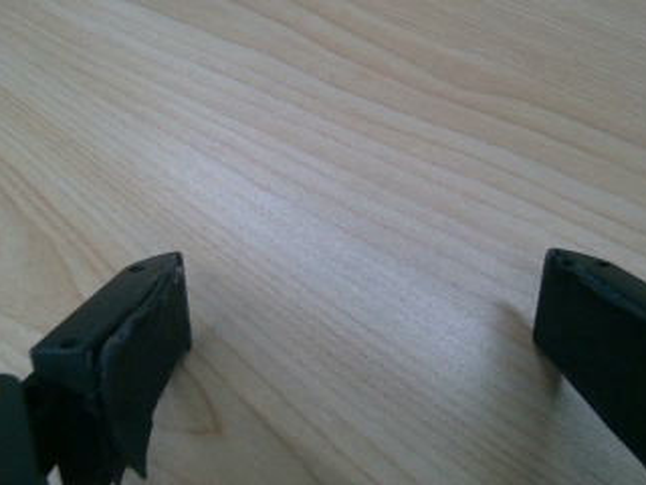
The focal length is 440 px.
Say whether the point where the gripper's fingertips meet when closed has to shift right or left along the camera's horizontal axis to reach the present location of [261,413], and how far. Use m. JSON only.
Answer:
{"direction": "left", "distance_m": 0.023}

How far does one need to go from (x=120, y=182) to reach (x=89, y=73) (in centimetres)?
4.9

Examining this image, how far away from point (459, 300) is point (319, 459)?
0.049 metres

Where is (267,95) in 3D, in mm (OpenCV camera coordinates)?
(-18, -47, 140)

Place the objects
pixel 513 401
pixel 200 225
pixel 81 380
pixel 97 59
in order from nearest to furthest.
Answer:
1. pixel 81 380
2. pixel 513 401
3. pixel 200 225
4. pixel 97 59

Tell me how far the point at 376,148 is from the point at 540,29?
0.083m

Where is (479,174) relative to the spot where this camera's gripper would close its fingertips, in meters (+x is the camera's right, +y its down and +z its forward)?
(0.035, -0.026, 0.012)

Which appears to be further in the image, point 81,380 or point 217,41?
point 217,41

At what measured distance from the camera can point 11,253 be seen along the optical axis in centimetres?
11.5

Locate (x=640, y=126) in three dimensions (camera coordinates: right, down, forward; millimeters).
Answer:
(98, -36, 133)

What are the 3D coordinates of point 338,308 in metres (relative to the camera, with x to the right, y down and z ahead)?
(0.004, 0.016, 0.107)

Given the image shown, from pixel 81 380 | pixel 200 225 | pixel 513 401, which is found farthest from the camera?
pixel 200 225

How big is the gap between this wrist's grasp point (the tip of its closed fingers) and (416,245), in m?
0.016

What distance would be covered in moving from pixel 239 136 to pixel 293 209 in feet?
0.102

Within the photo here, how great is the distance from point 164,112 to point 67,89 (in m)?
0.035

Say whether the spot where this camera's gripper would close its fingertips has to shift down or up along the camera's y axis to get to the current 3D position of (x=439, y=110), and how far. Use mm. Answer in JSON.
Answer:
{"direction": "up", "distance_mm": 48}

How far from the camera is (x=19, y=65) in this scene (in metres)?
0.148

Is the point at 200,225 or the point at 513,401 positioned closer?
the point at 513,401

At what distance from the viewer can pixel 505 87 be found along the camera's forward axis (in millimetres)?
141

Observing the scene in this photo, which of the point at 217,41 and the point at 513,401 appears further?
the point at 217,41

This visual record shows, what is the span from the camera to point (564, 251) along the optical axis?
79 millimetres

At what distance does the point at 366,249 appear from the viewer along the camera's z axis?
11.4 cm

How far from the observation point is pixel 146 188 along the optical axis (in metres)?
0.124

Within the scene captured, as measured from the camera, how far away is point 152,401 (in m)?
0.072

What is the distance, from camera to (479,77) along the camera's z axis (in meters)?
0.143

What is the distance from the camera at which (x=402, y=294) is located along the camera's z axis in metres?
0.108

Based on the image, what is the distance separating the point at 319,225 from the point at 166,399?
0.056 meters
